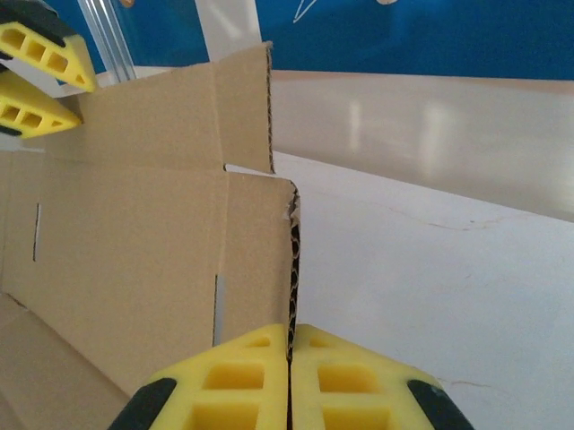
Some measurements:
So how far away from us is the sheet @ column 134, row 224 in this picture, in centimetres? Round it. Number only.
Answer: 22
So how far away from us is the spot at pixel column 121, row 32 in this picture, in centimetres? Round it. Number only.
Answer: 70
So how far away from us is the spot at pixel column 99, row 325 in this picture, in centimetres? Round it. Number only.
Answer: 25
